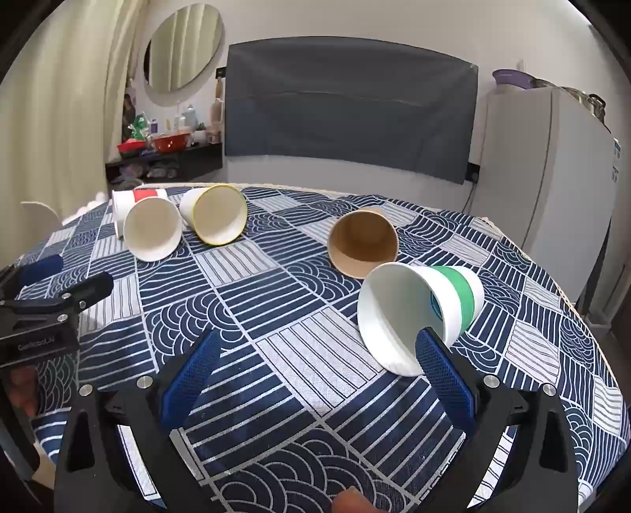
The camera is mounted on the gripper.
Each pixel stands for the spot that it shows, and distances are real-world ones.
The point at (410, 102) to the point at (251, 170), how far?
80.1 centimetres.
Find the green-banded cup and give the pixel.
(417, 312)
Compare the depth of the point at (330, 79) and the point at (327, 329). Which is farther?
The point at (330, 79).
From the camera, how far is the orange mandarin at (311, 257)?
Not in this picture.
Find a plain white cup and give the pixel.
(152, 229)
